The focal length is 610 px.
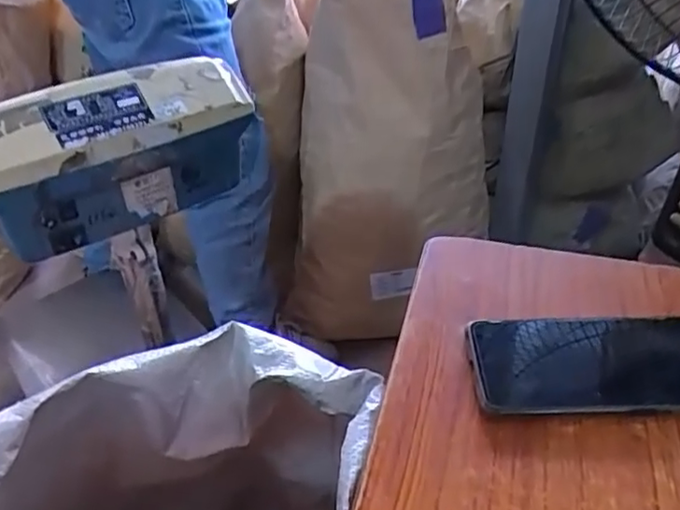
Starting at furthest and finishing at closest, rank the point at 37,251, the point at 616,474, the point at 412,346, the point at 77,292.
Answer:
the point at 77,292, the point at 37,251, the point at 412,346, the point at 616,474

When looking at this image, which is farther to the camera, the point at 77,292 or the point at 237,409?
the point at 77,292

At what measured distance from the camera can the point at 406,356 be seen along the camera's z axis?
0.408 m

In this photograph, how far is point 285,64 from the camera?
3.572 ft

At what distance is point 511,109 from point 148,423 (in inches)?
33.89

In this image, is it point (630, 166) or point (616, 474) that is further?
point (630, 166)

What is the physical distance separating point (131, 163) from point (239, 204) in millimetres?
418

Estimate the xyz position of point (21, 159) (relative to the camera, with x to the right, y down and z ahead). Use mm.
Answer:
(-262, -79, 502)

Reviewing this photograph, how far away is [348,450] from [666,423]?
0.671ft

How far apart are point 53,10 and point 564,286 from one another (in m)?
1.095

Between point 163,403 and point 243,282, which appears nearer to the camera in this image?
point 163,403

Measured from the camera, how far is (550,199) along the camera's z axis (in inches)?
50.12

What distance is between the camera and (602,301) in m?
0.432

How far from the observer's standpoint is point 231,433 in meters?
0.523

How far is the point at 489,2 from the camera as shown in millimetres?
1037

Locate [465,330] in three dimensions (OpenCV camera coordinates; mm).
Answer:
(86, 52, 419)

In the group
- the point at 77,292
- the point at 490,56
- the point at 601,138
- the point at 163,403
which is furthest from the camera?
the point at 77,292

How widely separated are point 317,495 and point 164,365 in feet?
0.925

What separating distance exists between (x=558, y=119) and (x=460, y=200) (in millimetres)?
223

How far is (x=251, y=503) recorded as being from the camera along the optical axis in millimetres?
688

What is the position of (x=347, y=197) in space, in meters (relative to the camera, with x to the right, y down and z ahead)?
(0.013, -0.093, 0.989)

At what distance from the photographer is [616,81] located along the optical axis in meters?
1.101

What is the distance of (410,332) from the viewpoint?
423 mm
